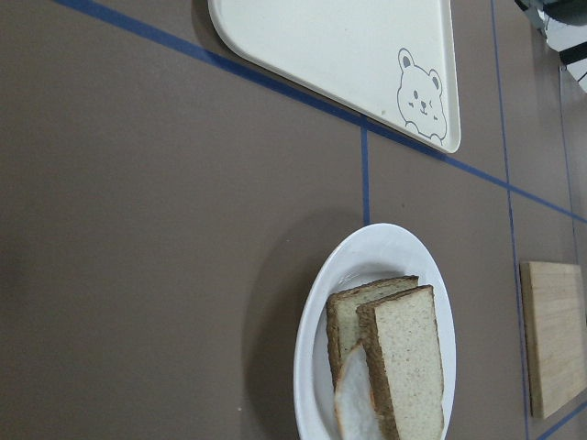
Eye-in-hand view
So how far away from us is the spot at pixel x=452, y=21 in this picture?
Maybe 61.2 cm.

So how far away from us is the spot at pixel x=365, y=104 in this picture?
Maybe 42.7 cm.

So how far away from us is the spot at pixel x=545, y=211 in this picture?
Maybe 82.5 cm.

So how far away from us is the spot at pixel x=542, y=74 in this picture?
Maybe 92.5 cm.

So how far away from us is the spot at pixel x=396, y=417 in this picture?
Maybe 31.2 cm.

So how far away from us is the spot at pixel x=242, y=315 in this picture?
Maybe 29.6 cm.

